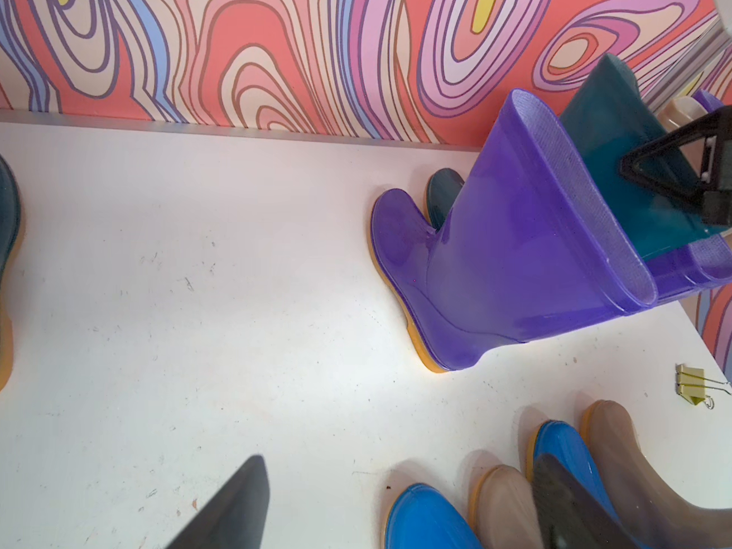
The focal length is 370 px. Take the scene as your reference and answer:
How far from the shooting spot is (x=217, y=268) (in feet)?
1.435

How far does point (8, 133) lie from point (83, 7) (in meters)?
0.154

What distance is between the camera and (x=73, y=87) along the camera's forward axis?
471mm

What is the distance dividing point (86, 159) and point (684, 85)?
97.2 cm

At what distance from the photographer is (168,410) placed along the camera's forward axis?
14.25 inches

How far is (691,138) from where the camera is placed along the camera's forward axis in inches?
9.39

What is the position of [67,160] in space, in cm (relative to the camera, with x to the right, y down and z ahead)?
(-32.9, -12.0, 44.7)

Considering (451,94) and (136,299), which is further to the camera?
(451,94)

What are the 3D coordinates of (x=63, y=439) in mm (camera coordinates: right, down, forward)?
(-245, 126, 334)

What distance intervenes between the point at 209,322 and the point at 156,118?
0.293m

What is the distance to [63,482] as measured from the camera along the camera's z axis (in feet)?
1.057

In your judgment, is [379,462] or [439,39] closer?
[379,462]

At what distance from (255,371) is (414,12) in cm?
46.3

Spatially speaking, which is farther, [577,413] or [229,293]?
[577,413]

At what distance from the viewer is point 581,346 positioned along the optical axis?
1.758 ft

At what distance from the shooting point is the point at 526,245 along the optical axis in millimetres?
275

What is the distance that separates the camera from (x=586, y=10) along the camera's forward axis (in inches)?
21.06

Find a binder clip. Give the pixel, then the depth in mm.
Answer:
(690, 386), 548 mm
